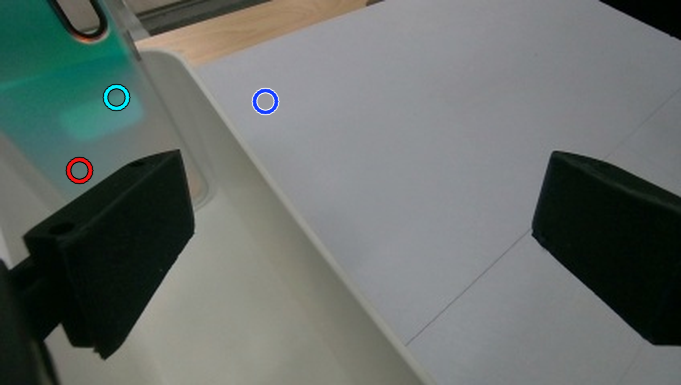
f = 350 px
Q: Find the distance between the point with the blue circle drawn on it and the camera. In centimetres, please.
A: around 30.8 cm
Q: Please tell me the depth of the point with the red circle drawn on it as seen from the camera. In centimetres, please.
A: around 18.9 cm
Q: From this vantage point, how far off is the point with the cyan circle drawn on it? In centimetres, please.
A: around 18.9 cm
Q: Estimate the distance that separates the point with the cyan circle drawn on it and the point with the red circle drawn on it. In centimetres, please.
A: around 4.5 cm
